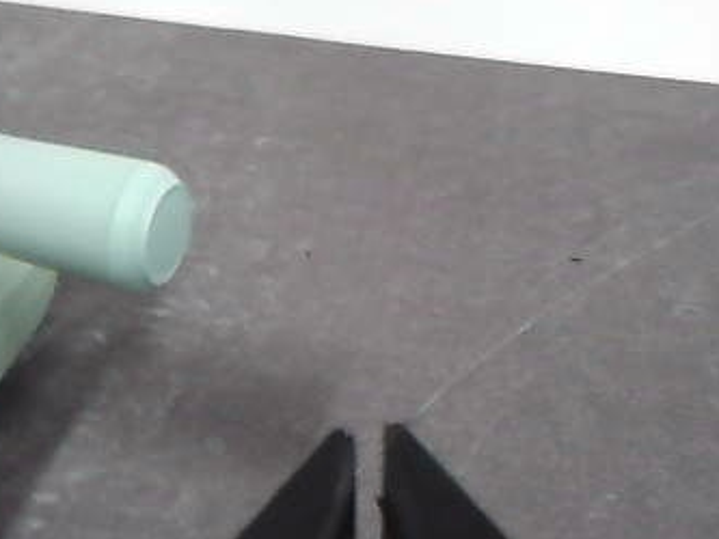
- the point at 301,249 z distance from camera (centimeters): 45
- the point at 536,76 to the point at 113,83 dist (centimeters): 29
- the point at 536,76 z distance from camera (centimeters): 69
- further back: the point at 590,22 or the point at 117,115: point at 590,22
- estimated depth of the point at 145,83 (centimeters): 61
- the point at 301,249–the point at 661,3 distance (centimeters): 38
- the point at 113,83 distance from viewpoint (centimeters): 61
